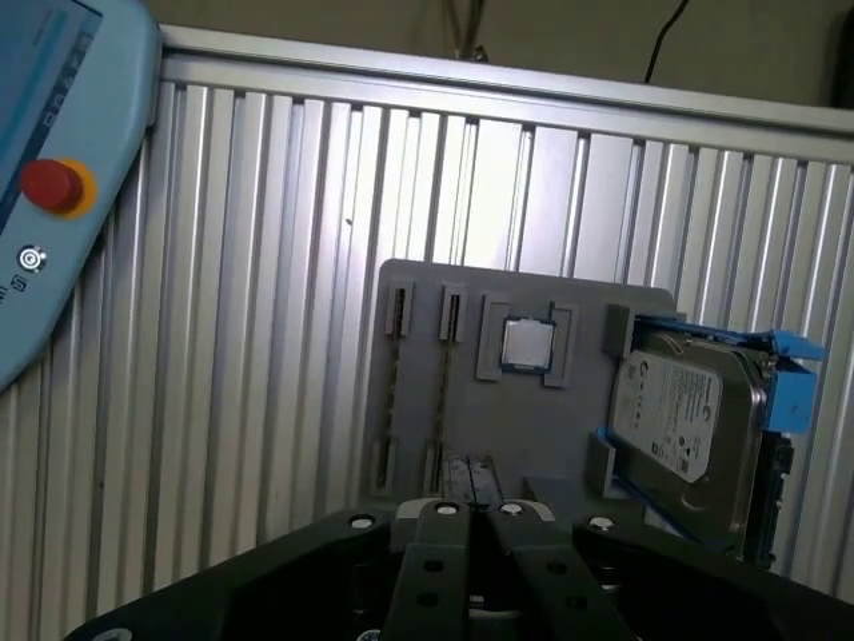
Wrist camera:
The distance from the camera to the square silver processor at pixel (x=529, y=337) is 35.6 centimetres.
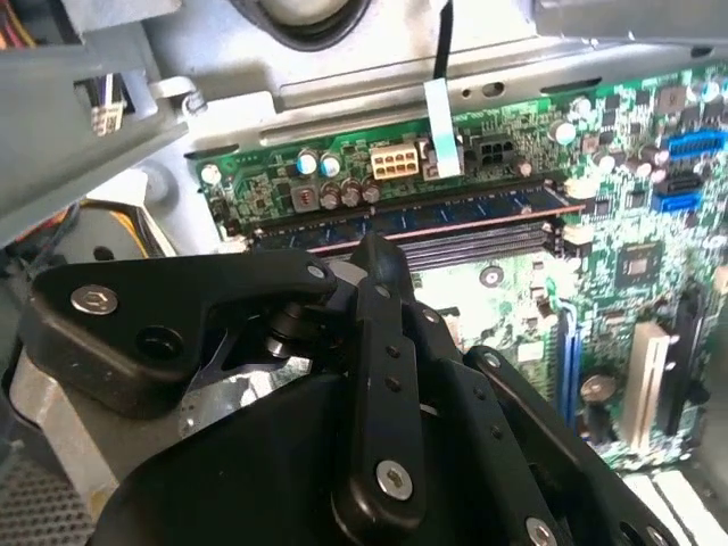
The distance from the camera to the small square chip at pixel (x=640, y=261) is 21.8 centimetres.
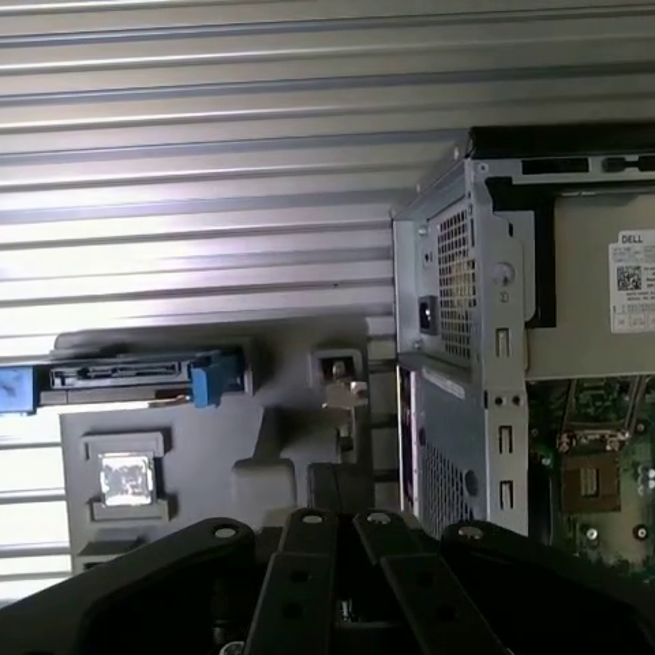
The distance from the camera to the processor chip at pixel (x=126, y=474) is 36.2 centimetres.
